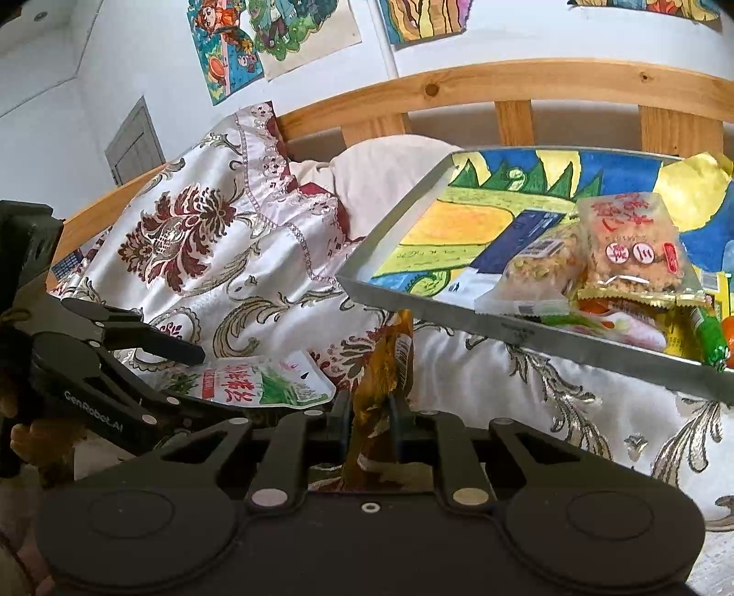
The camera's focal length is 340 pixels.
Query: I'd like to know how much farther point (330, 81) is than point (553, 334) from where the camera is. In metres, please. Use a full sentence.
Result: Taking point (553, 334) as the reference, point (330, 81) is farther away by 0.343 m.
Query: I'd like to know how much farther point (535, 83) is than point (575, 369) from where the camera is. In metres, please. Use a full sentence.
Result: Taking point (575, 369) as the reference, point (535, 83) is farther away by 0.123 m.
Query: I'd like to know how much farther point (143, 140) is than the golden snack packet near (383, 367) from where the camera is. In metres, please. Use a full sentence.
Result: Taking the golden snack packet near (383, 367) as the reference, point (143, 140) is farther away by 0.928 m.
Query: I'd like to know how much farther point (194, 355) is than point (625, 215) from where the camera is. In metres, please. Use a full sentence.
Result: Taking point (625, 215) as the reference, point (194, 355) is farther away by 0.076 m.
Query: Not the pixel distance, the real one: how far is the golden snack packet near (383, 367) from point (330, 81)? In metres, please. Use a full sentence.
Result: The segment joining the golden snack packet near (383, 367) and point (330, 81) has a length of 0.605 m.
